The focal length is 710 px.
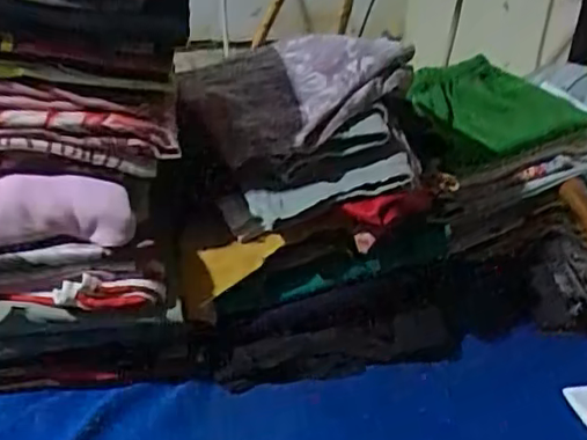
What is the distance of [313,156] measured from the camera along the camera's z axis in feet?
1.999

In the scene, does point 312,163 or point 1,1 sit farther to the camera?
point 312,163

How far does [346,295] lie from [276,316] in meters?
0.068

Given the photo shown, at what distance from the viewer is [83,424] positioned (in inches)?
22.11

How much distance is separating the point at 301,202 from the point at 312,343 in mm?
136

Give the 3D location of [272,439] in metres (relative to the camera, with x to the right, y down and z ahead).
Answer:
(-0.017, 0.177, 0.571)

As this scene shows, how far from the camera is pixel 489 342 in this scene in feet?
2.386

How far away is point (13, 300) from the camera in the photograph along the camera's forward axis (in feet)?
1.833

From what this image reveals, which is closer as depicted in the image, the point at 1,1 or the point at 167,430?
the point at 1,1

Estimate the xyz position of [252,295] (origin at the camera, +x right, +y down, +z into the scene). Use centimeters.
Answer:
(-3.6, 6.7, 62.4)

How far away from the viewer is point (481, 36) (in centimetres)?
110.2

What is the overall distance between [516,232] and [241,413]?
43.1 cm

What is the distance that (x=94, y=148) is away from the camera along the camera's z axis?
0.551m

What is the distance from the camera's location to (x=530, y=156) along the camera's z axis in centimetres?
81.8

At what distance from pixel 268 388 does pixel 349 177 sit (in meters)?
0.199

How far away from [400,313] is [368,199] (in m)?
0.122

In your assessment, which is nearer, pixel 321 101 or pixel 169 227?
pixel 169 227

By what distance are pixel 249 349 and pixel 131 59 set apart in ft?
0.888

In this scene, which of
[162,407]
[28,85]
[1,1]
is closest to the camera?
[1,1]

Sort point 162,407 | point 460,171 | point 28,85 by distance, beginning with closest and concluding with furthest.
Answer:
1. point 28,85
2. point 162,407
3. point 460,171

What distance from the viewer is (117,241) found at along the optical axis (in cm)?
54.9

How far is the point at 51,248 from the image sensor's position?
0.548m

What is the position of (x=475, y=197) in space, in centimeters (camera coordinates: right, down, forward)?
(19.9, -2.5, 78.2)
